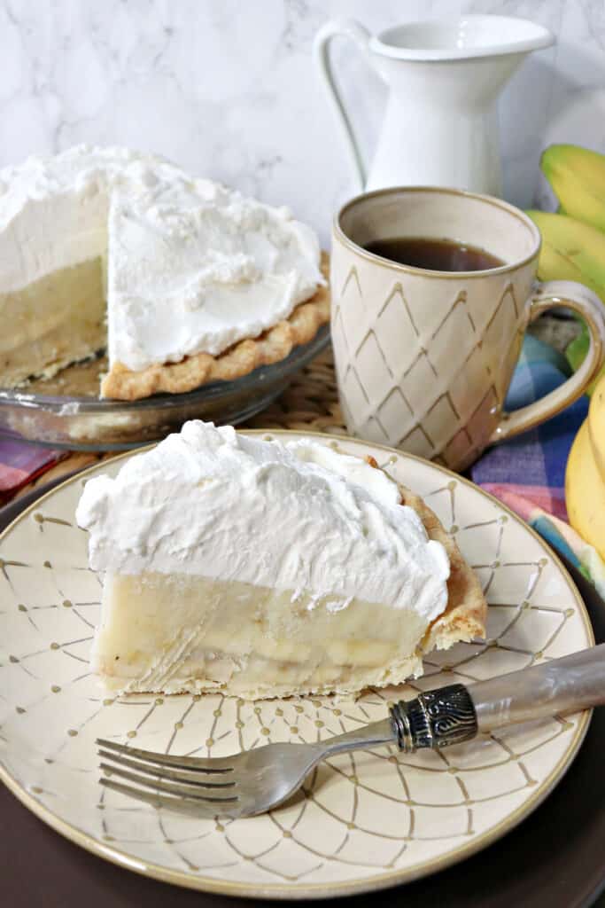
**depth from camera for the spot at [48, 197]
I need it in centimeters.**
Its depth is about 65.9 cm.

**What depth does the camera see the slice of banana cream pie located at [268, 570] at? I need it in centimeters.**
It's about 47.9 cm away.

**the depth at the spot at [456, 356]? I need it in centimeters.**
Roughly 58.0 cm from the viewpoint.

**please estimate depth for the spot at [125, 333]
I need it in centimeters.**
The depth is 60.5 cm.

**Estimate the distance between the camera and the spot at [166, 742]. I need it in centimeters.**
Close to 47.3 cm.

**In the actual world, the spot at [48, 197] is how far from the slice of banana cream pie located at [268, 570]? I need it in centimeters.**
It comes to 26.0 cm.

